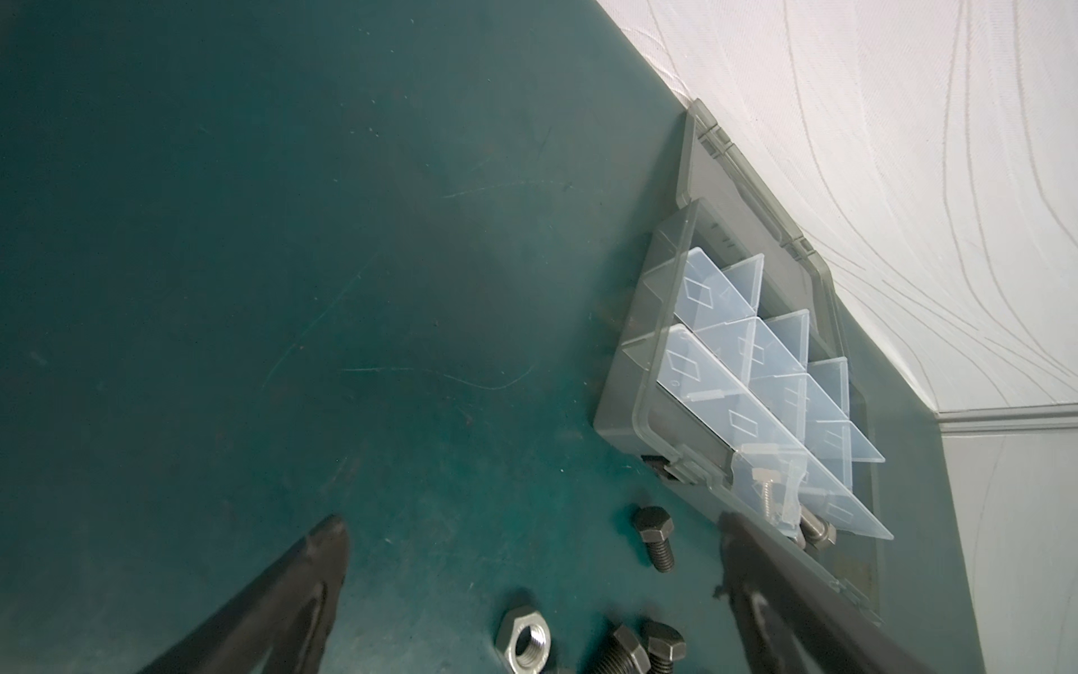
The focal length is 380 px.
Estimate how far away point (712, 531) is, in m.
0.285
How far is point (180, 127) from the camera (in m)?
0.163
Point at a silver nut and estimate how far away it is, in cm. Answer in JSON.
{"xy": [522, 623], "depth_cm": 18.0}
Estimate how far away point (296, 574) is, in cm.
7.4
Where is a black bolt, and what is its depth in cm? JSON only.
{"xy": [653, 523], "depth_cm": 23.5}
